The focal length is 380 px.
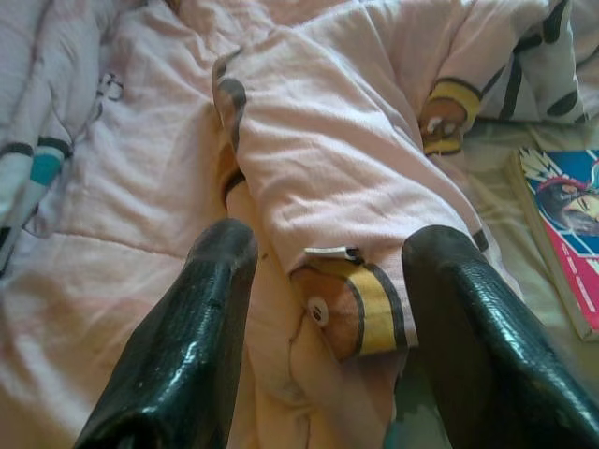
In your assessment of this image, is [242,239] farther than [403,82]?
No

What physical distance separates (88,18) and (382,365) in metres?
0.431

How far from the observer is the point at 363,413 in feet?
0.544

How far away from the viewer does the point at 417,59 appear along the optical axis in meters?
0.280

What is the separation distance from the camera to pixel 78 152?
0.961 ft

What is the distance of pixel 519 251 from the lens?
0.265 metres

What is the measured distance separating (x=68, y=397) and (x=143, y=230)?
0.106 metres

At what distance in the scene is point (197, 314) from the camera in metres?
0.062

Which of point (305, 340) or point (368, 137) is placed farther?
point (368, 137)

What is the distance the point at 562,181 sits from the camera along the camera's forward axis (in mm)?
291

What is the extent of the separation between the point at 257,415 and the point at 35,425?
0.415 ft

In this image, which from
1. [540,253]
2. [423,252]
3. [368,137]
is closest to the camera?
[423,252]

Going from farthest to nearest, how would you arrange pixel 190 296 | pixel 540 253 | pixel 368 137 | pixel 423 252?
1. pixel 540 253
2. pixel 368 137
3. pixel 423 252
4. pixel 190 296

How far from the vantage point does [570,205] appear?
10.99 inches

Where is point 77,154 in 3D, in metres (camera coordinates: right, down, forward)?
(-0.175, -0.057, 0.293)

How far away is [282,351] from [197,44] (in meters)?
0.330

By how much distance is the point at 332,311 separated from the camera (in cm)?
16.2

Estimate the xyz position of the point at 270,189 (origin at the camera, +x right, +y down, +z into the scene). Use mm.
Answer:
(-17, -20, 204)

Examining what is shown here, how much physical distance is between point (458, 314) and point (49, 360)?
0.786ft

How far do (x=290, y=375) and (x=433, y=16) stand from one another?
264mm

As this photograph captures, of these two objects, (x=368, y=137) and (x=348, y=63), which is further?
(x=348, y=63)

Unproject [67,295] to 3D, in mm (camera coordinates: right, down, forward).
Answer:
(-143, 42, 230)

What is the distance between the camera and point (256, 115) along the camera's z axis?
0.227 m
